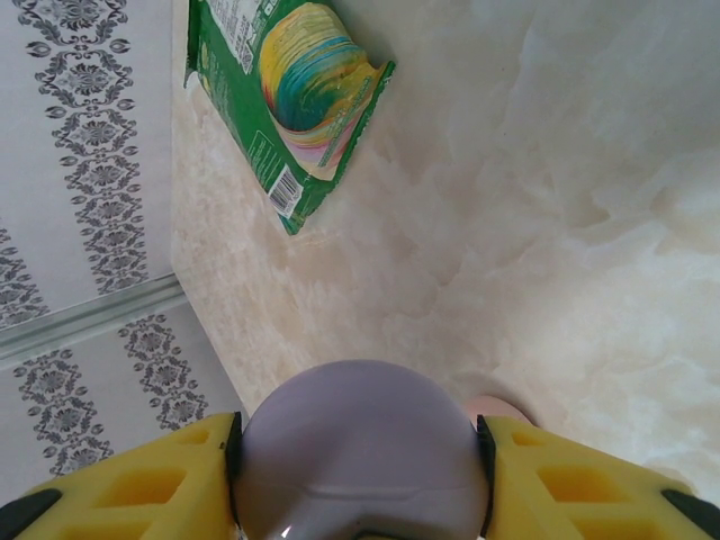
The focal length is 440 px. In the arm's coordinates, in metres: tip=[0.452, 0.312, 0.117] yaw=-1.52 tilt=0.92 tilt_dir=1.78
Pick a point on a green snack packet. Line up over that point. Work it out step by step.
Green snack packet: pixel (287, 101)
Where the gripper would land: (608, 277)
Gap right in the image ≈ -0.151 m
Gap up in the image ≈ 0.035 m
Image right, in the arm's axes = (cos(yaw), sin(yaw)) = (cos(-1.52), sin(-1.52)) = (0.051, -0.999)
Image up, in the arm's axes = (-sin(yaw), cos(yaw)) = (0.999, 0.051)
Move = gap right × image right + gap up × image up = -0.151 × (0.051, -0.999) + 0.035 × (0.999, 0.051) = (0.027, 0.153) m
New position = tip + move = (0.452, 0.312) + (0.027, 0.153) = (0.479, 0.465) m
Distance to move = √(0.027² + 0.153²) = 0.155 m
Lined up before the move (within 0.02 m)? 0.155 ≥ 0.02, so no
